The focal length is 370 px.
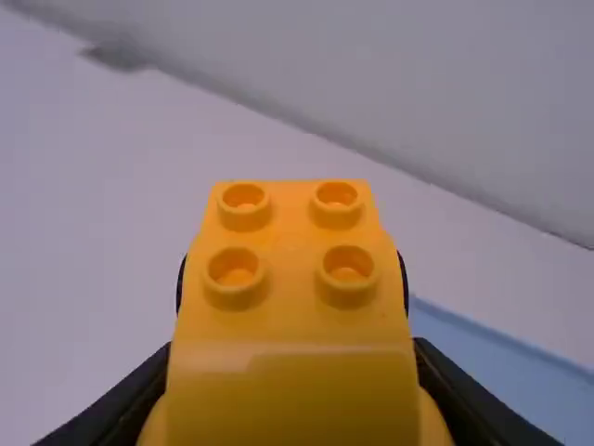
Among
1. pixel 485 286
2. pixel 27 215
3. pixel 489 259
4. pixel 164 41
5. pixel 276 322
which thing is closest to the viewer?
pixel 276 322

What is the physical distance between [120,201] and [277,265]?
29.8 centimetres

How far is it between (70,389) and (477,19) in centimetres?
43.7

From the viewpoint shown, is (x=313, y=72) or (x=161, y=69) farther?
(x=161, y=69)

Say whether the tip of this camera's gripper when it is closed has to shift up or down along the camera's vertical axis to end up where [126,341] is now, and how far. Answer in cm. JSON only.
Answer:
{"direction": "down", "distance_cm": 4.6}

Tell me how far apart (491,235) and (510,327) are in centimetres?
11.3

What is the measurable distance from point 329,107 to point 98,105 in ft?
0.841

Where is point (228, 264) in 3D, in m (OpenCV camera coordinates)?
(-0.013, 0.007, 0.069)

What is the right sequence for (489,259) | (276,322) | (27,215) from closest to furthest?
1. (276,322)
2. (27,215)
3. (489,259)

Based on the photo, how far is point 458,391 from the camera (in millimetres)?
65

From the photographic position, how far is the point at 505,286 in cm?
37.1

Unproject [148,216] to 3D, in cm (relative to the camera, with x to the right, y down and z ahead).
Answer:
(-13.2, -0.9, 32.0)

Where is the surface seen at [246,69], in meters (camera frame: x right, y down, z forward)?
(-0.062, -0.189, 0.434)

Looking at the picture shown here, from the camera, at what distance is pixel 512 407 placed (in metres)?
0.294

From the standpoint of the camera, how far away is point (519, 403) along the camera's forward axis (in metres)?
0.297

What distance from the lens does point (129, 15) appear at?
0.430m

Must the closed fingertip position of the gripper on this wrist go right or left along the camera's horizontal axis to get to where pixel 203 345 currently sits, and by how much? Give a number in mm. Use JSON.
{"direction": "left", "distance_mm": 16}

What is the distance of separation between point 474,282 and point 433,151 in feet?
0.531

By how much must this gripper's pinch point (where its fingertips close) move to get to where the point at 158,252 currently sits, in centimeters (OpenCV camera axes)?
(-11.7, -1.4, 20.8)

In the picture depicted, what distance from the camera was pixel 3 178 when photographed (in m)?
0.308

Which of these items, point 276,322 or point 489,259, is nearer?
point 276,322

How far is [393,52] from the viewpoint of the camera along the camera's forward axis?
369 millimetres

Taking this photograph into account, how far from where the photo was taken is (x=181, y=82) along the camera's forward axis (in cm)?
44.8

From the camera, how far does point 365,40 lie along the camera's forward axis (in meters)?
0.370

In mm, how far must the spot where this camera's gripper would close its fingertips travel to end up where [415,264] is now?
290

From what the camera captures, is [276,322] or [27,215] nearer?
[276,322]

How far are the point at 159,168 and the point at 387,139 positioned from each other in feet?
0.867
